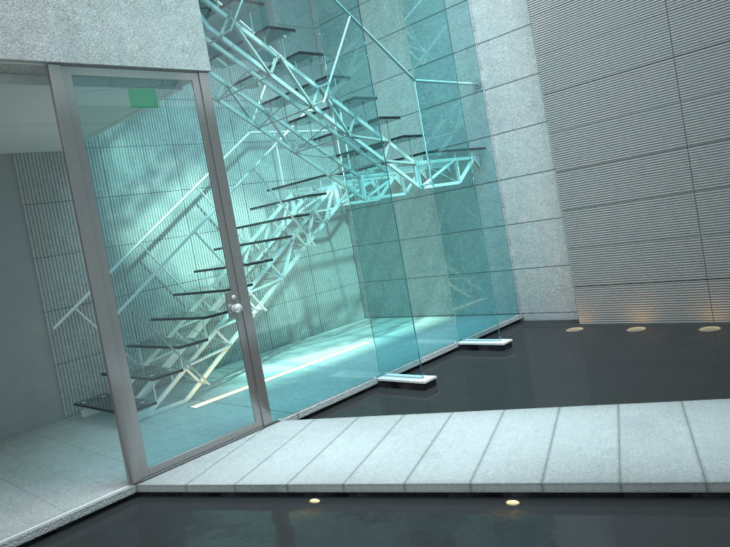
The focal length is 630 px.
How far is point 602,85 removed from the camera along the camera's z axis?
4.69 m

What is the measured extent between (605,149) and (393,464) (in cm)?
311

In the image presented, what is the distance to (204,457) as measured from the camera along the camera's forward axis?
3.27 m

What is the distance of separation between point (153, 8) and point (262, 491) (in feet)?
8.22

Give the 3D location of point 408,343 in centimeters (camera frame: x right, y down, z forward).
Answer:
(28, 60, 411)

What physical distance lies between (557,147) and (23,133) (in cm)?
385

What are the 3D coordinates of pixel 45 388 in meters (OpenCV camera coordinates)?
(-2.36, 1.01, 4.66)

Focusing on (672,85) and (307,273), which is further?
(672,85)

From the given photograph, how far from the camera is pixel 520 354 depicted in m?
4.49

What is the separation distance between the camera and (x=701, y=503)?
2.11m

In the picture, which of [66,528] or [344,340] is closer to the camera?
[66,528]

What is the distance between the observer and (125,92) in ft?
10.6

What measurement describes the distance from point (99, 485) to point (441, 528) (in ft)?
6.01

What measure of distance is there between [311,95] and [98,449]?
2549 millimetres

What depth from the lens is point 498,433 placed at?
114 inches

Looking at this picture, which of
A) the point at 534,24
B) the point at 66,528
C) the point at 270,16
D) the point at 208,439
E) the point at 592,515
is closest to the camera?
the point at 592,515

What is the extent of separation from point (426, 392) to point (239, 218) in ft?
5.18

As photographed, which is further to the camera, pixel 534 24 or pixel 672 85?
pixel 534 24

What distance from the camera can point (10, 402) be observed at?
449 centimetres

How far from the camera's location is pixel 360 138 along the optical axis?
412cm

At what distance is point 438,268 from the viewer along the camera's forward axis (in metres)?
4.90

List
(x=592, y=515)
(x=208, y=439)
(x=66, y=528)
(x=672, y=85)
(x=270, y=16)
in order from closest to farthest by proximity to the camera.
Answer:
(x=592, y=515)
(x=66, y=528)
(x=208, y=439)
(x=270, y=16)
(x=672, y=85)

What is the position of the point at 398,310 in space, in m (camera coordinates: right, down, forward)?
(0.22, 0.39, 4.12)
